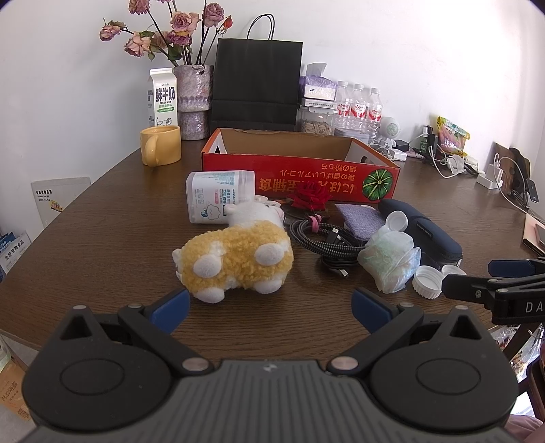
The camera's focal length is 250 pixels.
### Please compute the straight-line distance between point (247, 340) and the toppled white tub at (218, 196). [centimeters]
17.2 centimeters

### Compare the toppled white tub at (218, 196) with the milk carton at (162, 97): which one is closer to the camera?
the toppled white tub

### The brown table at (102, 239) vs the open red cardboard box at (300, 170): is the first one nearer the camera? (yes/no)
yes

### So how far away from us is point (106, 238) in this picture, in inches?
11.1 inches

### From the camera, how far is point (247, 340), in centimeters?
18.7 centimeters

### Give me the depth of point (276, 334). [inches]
7.6 inches

